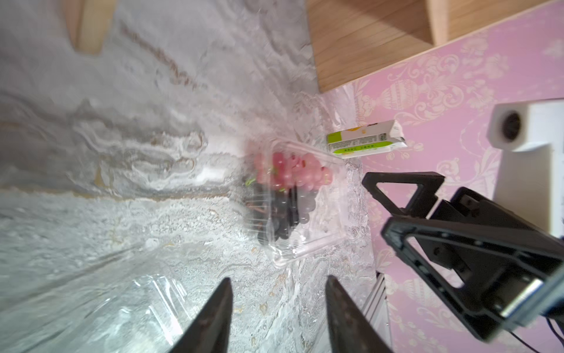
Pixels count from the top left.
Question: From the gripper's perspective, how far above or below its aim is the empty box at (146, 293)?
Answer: 72 mm down.

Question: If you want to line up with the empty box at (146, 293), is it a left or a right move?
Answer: Left.

